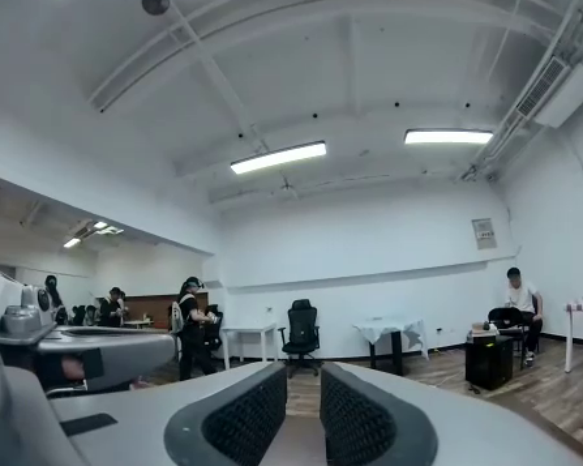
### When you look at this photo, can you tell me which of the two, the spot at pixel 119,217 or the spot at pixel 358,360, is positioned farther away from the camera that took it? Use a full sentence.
When the spot at pixel 119,217 and the spot at pixel 358,360 are compared by camera distance, the farther is the spot at pixel 358,360.

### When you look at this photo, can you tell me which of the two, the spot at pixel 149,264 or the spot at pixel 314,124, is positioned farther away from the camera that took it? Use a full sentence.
When the spot at pixel 149,264 and the spot at pixel 314,124 are compared by camera distance, the farther is the spot at pixel 149,264.

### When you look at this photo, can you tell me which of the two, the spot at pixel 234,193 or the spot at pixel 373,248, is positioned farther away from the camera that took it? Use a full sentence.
When the spot at pixel 234,193 and the spot at pixel 373,248 are compared by camera distance, the farther is the spot at pixel 234,193.

